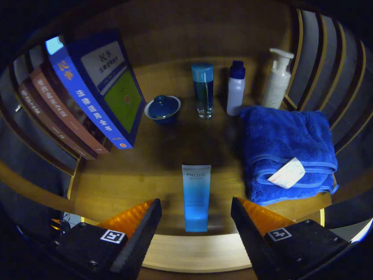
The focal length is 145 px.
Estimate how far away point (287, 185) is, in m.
0.15
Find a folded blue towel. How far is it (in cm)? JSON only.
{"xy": [286, 152], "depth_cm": 16.9}
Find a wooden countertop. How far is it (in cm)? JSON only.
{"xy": [122, 183], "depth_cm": 24.3}
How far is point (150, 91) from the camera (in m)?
0.33
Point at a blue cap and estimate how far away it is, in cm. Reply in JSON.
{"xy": [237, 71], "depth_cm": 21.5}
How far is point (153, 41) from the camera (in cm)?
20.6
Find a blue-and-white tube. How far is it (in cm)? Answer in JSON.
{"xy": [196, 198], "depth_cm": 21.7}
